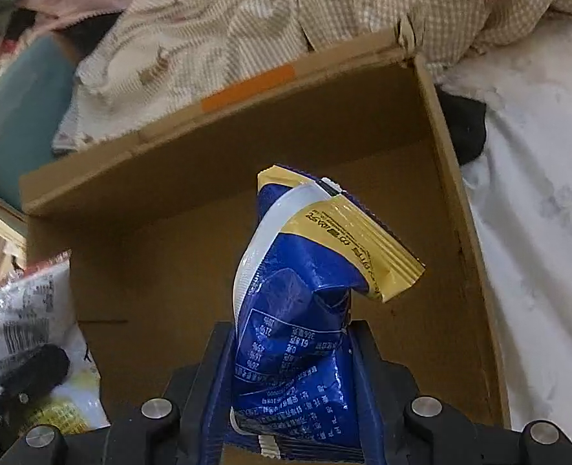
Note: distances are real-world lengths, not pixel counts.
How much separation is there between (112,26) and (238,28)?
0.528 meters

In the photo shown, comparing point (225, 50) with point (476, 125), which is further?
point (225, 50)

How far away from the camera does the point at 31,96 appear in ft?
2.007

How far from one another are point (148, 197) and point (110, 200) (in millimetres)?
28

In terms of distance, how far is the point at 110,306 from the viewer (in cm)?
31.1

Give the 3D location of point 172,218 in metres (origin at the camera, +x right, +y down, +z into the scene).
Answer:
(-0.093, -0.012, 0.319)

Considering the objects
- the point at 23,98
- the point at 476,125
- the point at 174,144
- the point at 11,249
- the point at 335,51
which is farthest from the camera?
the point at 11,249

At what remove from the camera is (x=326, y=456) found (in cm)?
9.9

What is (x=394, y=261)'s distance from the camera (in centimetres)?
12.2

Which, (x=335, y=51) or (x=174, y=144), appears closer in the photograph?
(x=174, y=144)

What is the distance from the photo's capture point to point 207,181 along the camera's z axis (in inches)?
10.39

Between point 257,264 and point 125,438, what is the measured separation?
0.209 feet

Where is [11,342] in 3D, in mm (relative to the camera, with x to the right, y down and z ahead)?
(-132, 53, 153)

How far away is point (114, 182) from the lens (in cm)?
23.6

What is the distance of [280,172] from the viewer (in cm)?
14.4

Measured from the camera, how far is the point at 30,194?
26.3 centimetres

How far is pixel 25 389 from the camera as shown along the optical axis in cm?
14.6

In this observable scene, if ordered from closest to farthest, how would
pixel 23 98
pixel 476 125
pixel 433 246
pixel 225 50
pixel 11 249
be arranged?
pixel 433 246
pixel 476 125
pixel 225 50
pixel 23 98
pixel 11 249

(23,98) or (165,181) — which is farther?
(23,98)

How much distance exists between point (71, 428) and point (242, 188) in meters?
0.196

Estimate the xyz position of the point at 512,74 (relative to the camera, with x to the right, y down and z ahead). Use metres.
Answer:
(0.212, -0.149, 0.309)

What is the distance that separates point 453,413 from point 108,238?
0.321m
